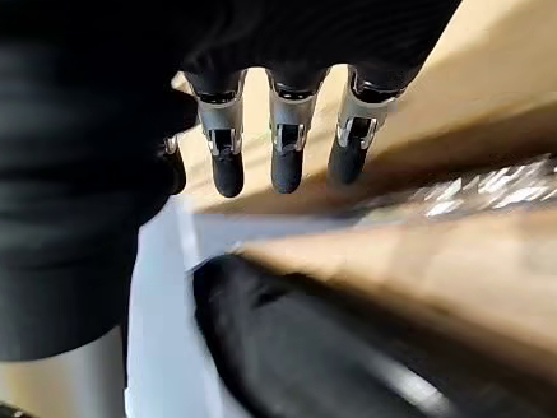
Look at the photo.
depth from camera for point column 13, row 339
6.0 cm.
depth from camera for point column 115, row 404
7.7 cm.
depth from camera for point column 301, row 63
8.3 cm.
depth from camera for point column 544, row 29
11.9 cm.
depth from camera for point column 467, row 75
13.4 cm.
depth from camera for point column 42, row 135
4.8 cm.
